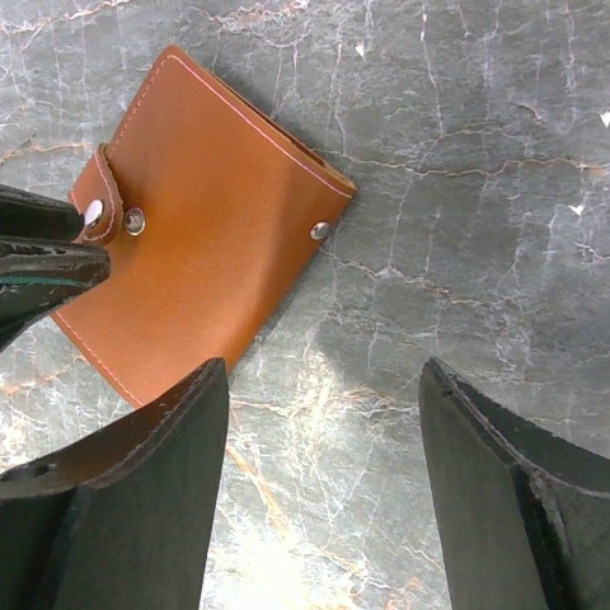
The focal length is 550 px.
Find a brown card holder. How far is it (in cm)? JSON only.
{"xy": [239, 197], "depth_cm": 16.7}
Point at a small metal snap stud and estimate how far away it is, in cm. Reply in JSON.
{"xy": [135, 216], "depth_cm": 17.9}
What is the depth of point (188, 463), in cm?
10.4
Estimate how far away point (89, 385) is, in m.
0.220
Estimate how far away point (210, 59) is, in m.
0.185
